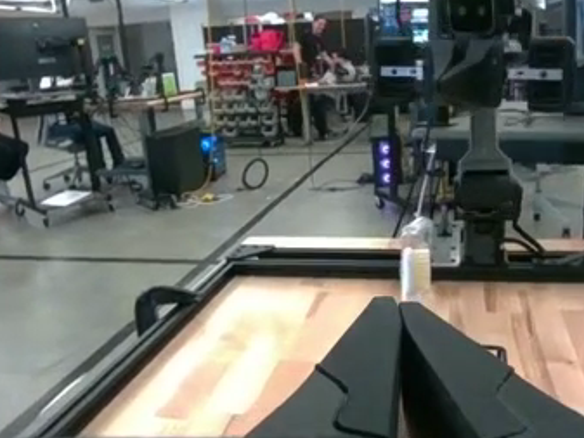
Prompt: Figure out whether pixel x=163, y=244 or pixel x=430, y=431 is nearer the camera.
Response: pixel x=430, y=431

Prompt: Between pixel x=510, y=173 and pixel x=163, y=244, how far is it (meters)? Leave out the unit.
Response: 2.51

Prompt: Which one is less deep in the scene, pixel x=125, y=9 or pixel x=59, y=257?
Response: pixel x=59, y=257

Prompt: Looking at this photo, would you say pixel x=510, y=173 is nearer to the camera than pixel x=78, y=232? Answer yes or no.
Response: yes

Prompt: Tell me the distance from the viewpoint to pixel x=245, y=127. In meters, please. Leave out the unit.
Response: 4.81

